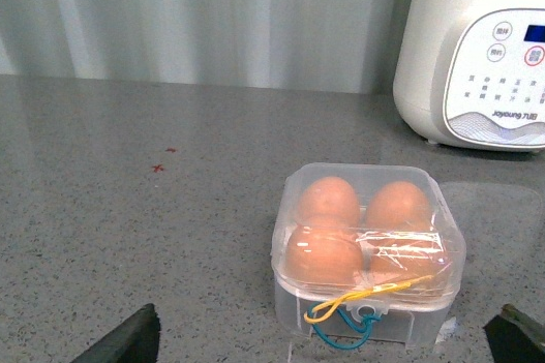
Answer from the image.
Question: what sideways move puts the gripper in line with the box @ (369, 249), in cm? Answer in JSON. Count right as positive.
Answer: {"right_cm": 3.3}

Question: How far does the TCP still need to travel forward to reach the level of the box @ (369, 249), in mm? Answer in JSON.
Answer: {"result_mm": 98}

